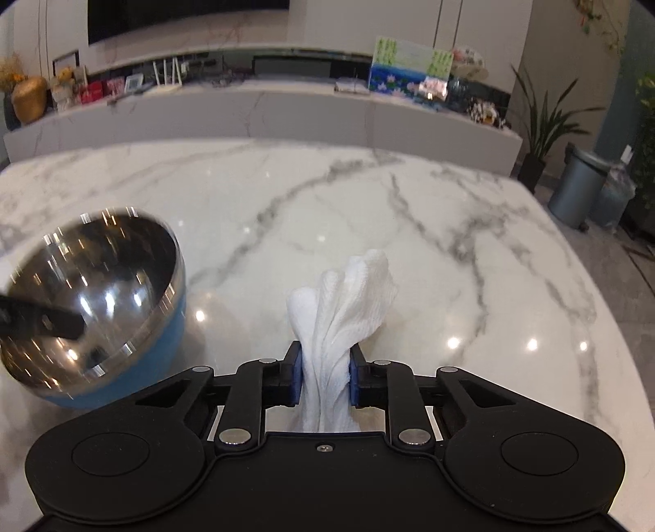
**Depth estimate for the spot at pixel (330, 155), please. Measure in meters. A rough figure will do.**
0.41 meters from the camera.

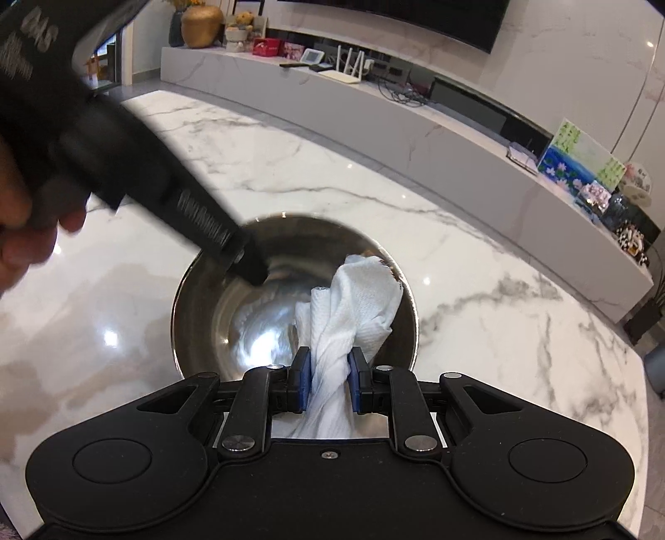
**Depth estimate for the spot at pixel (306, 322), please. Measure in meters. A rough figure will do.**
0.14 meters from the camera.

